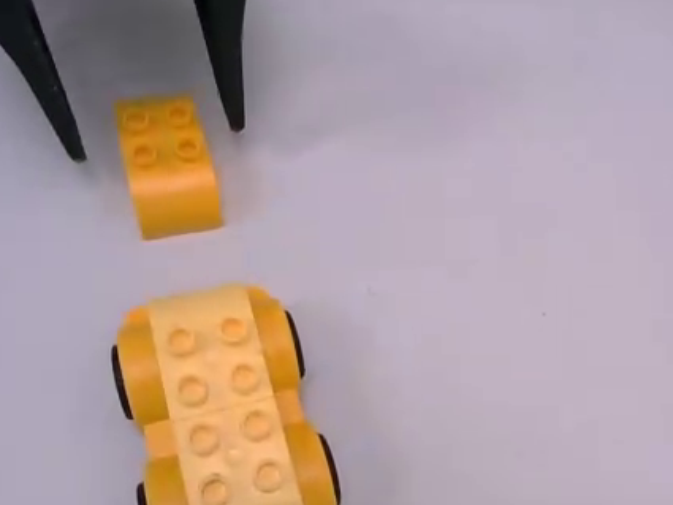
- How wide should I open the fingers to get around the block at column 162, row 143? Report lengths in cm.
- The real width of the block at column 162, row 143 is roughly 3.1 cm.
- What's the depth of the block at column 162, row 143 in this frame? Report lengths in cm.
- From the viewpoint of this photo, the block at column 162, row 143 is 23.7 cm away.
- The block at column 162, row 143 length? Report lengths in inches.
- Judging from the image, the block at column 162, row 143 is about 2.1 in long.
